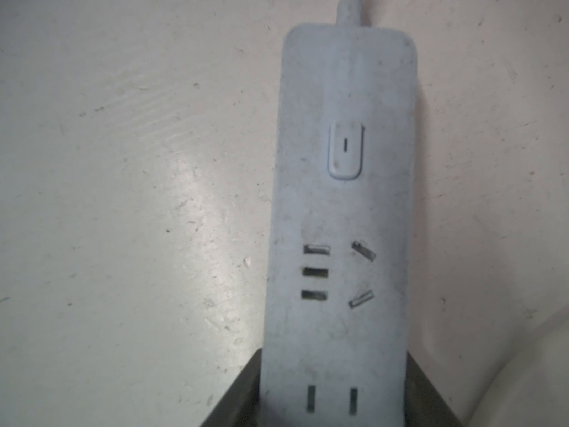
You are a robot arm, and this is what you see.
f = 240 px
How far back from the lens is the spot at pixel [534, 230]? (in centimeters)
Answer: 9.5
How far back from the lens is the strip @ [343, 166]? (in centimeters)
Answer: 7.9
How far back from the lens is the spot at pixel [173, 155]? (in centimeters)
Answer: 10.8
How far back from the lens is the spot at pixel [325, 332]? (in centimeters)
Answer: 7.4
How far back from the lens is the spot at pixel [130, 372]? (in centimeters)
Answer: 10.1
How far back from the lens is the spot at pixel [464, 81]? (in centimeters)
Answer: 10.2
